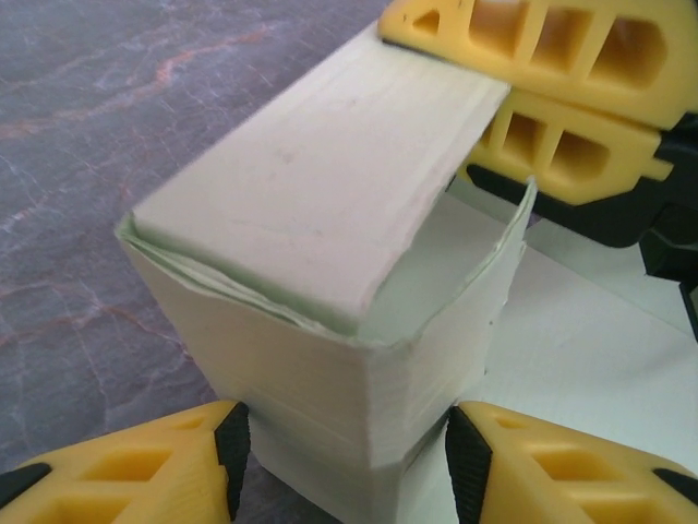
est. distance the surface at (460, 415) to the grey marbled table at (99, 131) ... 20 cm
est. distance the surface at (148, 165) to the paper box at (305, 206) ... 16 cm
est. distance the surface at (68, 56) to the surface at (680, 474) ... 28 cm
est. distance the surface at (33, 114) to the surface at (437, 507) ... 23 cm
